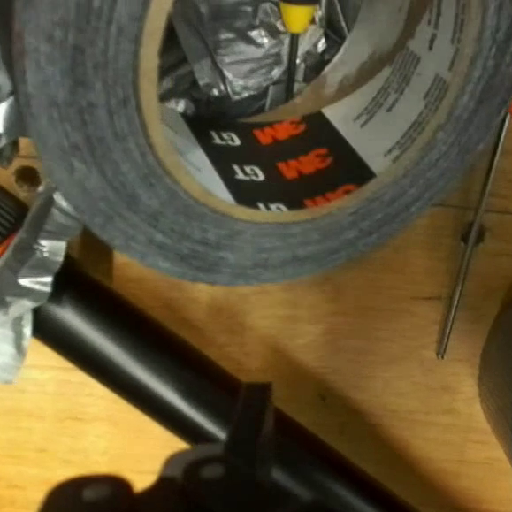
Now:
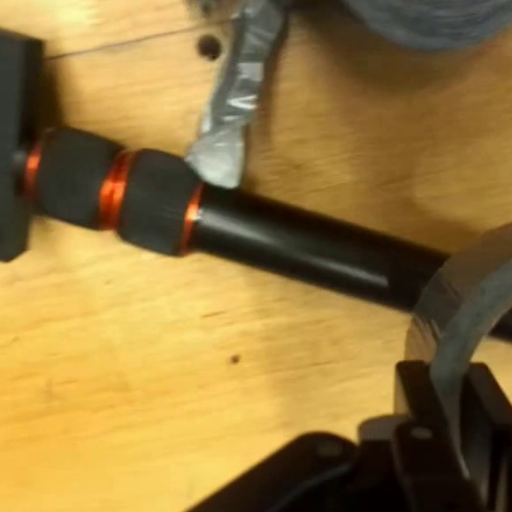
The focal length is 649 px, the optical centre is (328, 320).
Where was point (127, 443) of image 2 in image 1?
out of view
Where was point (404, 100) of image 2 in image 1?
[223, 291]
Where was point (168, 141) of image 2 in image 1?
out of view
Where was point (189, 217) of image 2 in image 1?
moved
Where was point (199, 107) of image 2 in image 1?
hidden
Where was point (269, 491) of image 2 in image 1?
on the gripper
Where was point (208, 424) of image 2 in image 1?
out of view
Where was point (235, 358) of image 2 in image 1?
out of view
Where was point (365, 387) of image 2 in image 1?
out of view
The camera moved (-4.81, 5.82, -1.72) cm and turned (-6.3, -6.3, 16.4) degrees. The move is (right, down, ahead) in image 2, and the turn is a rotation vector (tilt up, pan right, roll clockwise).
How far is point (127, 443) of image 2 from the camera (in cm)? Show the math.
In image 1: out of view, so can't triangulate
Depth ≈ 32.0 cm
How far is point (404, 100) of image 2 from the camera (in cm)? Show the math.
In image 1: (223, 291)
Lens distortion: small
Without the rotation = (223, 291) rotated by (6.3, 6.3, -16.4) degrees = (280, 241)
Parallax in y = 241 - 100 = 141 px
Pixels from centre = 241 - 320 = -79 px
Depth = (focal length × move down - pixels from centre × move ahead) / parallax = (649 × 5.82 - (-79) × (-1.72)) / 141 = (3777.18 - 135.88) / 141 = 3641.3 / 141 = 25.8 cm
